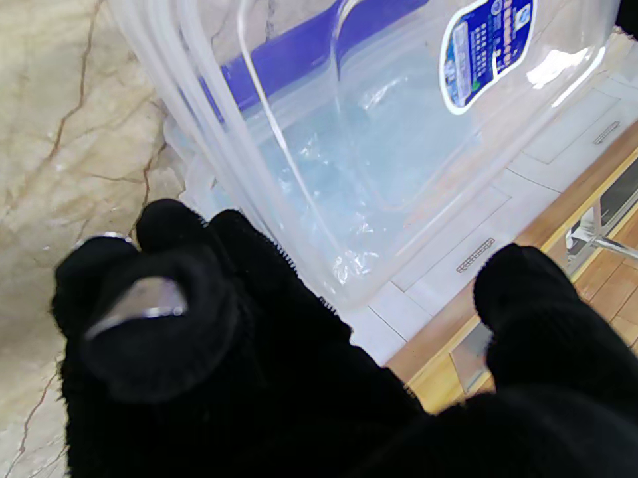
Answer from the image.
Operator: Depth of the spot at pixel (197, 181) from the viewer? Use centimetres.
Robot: about 24.4cm
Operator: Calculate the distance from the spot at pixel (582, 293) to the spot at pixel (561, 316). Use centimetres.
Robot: about 49.1cm
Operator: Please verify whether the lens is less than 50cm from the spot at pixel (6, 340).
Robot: yes
